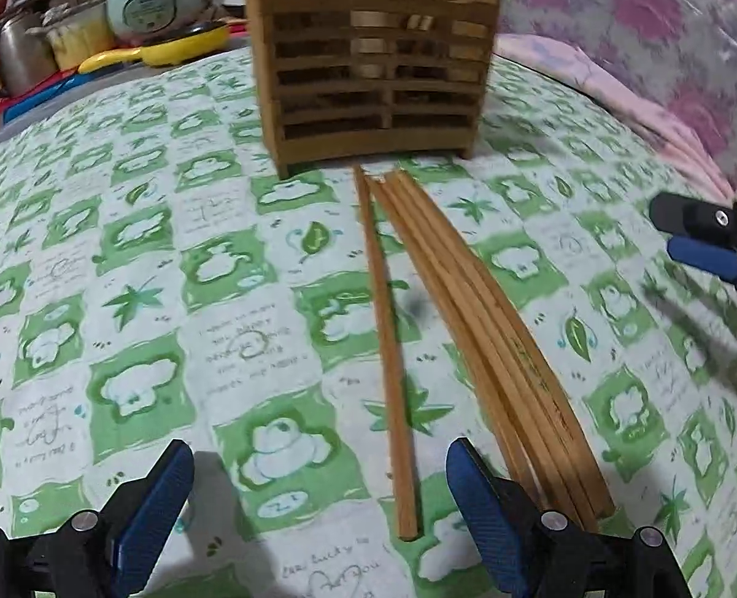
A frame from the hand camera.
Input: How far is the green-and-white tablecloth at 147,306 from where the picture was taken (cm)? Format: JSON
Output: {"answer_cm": 14.6}
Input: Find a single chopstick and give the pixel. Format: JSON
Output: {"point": [383, 350]}
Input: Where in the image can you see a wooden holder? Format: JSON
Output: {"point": [374, 80]}
